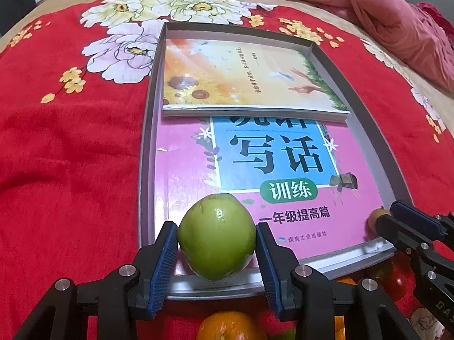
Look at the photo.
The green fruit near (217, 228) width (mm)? 37
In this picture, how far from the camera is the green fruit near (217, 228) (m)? 0.099
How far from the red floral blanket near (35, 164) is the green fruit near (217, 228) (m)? 0.175
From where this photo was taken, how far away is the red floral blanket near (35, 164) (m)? 0.153
